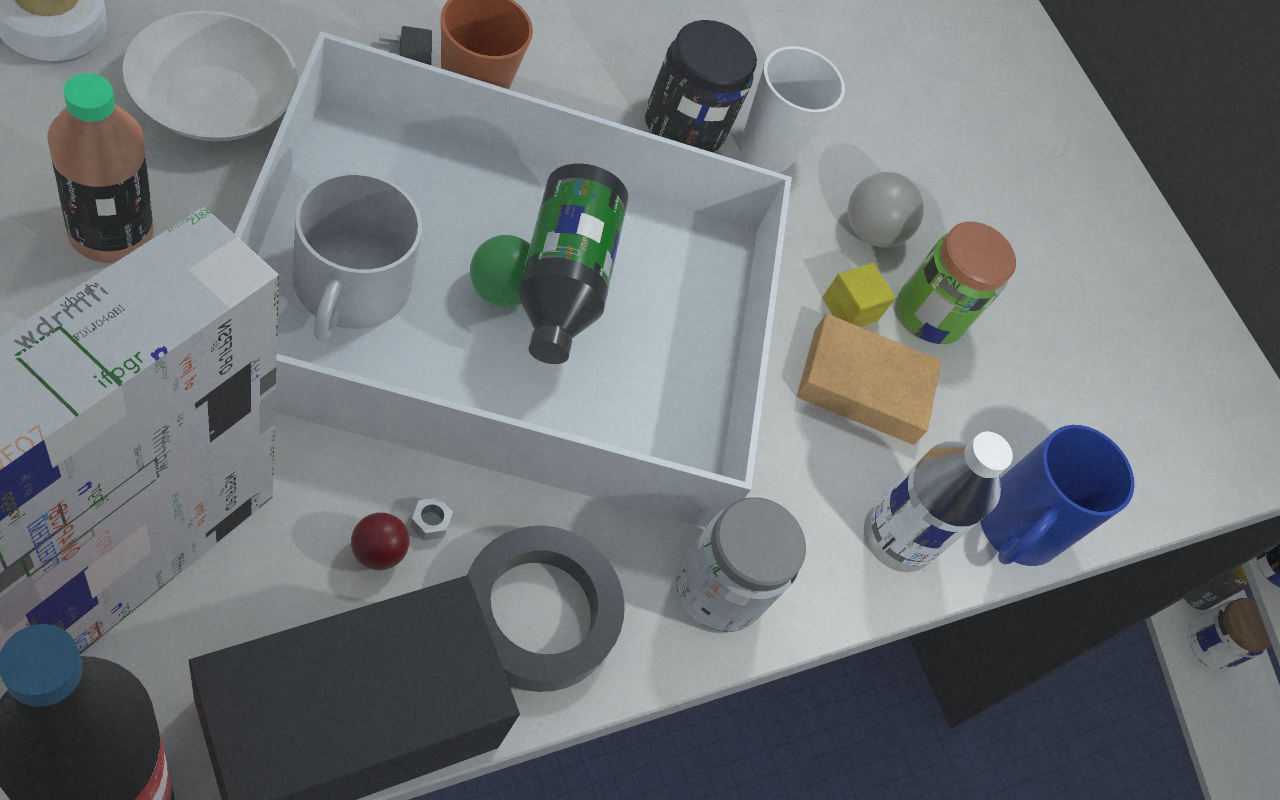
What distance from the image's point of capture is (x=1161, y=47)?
1259 millimetres

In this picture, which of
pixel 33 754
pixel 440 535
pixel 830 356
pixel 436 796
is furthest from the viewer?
pixel 436 796

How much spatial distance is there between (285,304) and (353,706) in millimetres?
347

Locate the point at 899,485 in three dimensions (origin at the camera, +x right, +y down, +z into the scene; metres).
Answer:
(0.195, 0.064, 0.963)

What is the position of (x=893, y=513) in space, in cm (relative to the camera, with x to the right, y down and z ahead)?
(19.1, 8.5, 96.4)

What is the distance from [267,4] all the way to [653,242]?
0.397m

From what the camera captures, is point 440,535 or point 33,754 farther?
point 440,535

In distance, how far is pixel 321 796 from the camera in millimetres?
765

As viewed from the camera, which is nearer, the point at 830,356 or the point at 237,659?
the point at 237,659

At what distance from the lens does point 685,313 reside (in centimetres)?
106.6

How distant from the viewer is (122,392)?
0.619 metres

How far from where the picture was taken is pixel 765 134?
1128mm

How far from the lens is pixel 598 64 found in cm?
118.2

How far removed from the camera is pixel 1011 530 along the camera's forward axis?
1.010 m

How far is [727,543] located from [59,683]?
17.89 inches

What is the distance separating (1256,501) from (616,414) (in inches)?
22.94

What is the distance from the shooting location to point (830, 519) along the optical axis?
3.311 feet

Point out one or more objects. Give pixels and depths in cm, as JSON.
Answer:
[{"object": "bottle", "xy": [100, 172], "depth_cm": 86.7}, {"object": "jar", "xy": [701, 85], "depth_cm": 107.9}]
